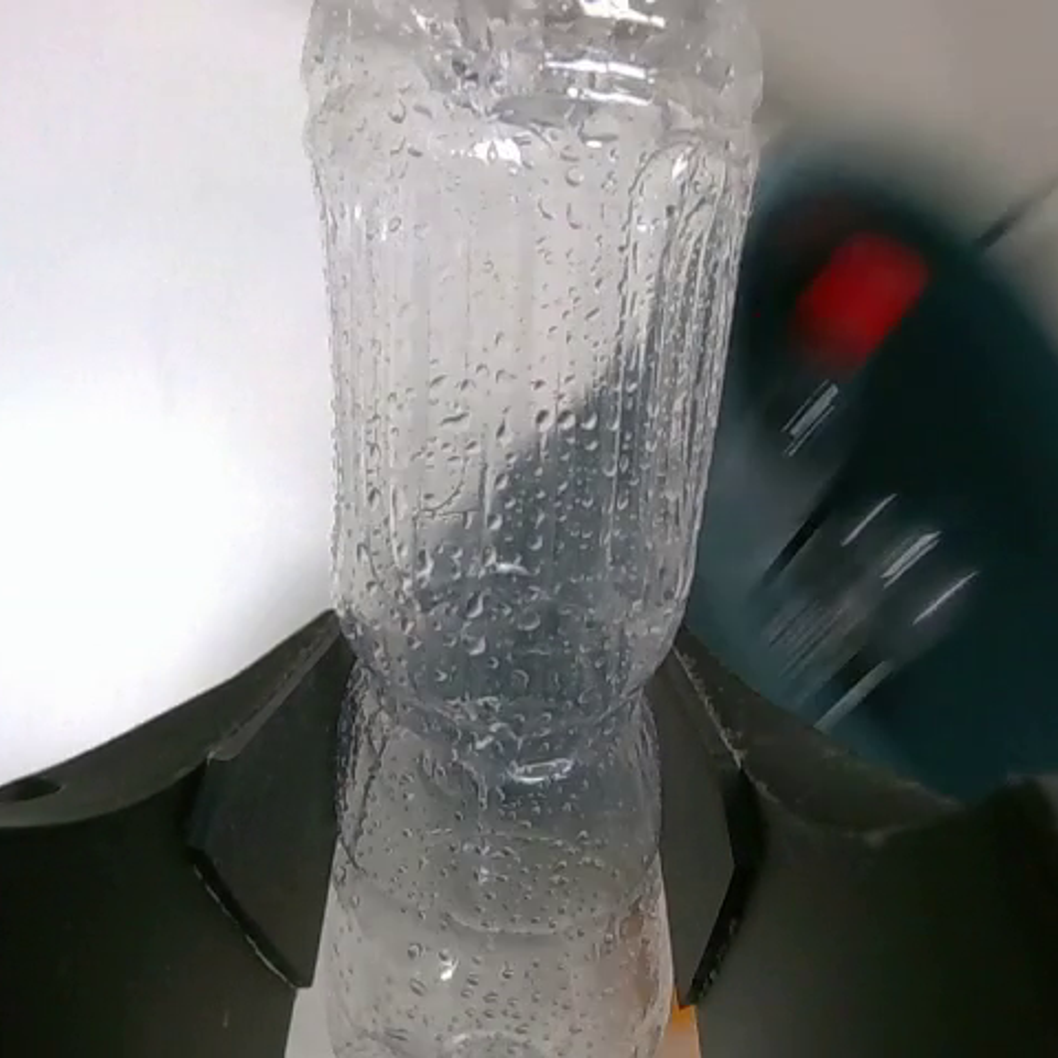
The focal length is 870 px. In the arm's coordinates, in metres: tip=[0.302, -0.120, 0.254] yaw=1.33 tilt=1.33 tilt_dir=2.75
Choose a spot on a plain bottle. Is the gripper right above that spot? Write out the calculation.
Plain bottle: at (527, 397)
Spot straight below the gripper: (501, 634)
Error right in the image ≈ -0.027 m (measured parallel to the ground, though from here the point appears right of the landing spot)
Error up in the image ≈ 0.011 m
Image right, in the arm's axes = (cos(yaw), sin(yaw)) = (cos(1.33), sin(1.33)) = (0.238, 0.971)
Image up, in the arm's axes = (-sin(yaw), cos(yaw)) = (-0.971, 0.238)
Move = error right × image right + error up × image up = -0.027 × (0.238, 0.971) + 0.011 × (-0.971, 0.238) = (-0.017, -0.024) m
Target = tip + move = (0.302, -0.120) + (-0.017, -0.024) = (0.285, -0.144) m
Distance to move = √((-0.017)² + (-0.024)²) = 0.029 m
Lined up (within 0.02 m)? 0.029 ≥ 0.02, so no
